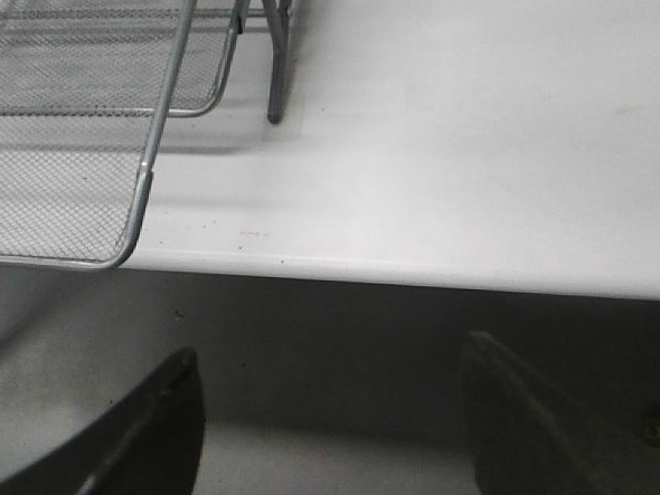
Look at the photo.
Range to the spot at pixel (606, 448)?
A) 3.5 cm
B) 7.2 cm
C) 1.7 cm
B) 7.2 cm
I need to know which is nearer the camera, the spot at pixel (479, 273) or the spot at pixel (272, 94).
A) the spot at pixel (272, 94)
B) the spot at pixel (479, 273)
B) the spot at pixel (479, 273)
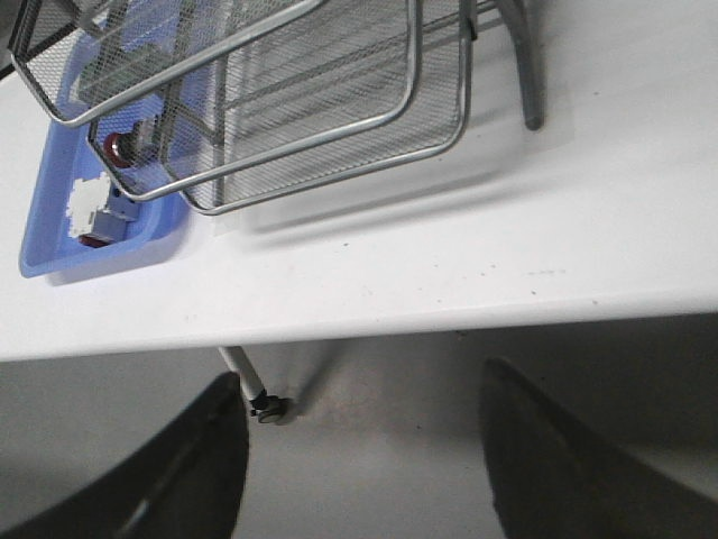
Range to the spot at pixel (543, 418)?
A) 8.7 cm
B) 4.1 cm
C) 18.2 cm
A) 8.7 cm
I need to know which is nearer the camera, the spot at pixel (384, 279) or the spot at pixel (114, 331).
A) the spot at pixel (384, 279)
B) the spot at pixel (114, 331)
A) the spot at pixel (384, 279)
